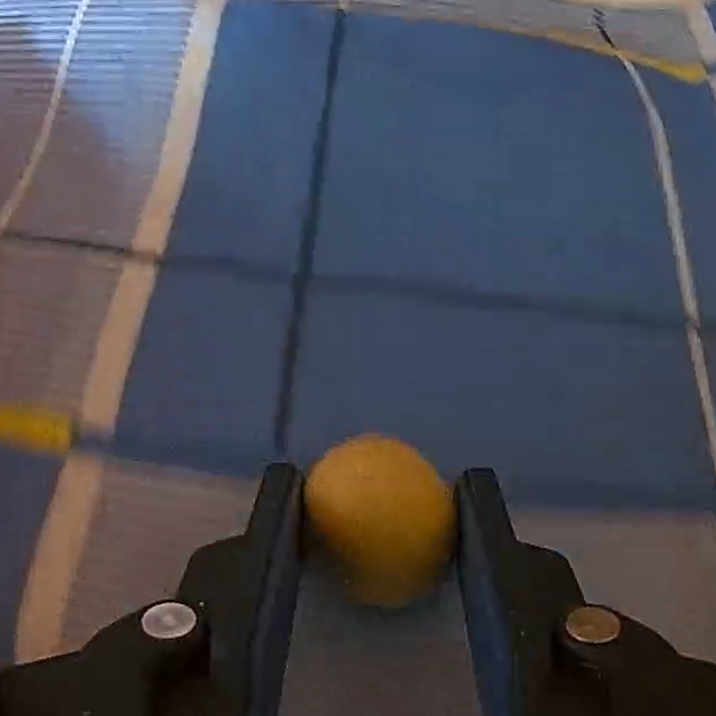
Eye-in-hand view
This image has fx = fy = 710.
The small yellowish round fruit at [378, 505] has a width of 0.8 in.
Relative to the camera, the small yellowish round fruit at [378, 505] sits at a depth of 4.1 in.
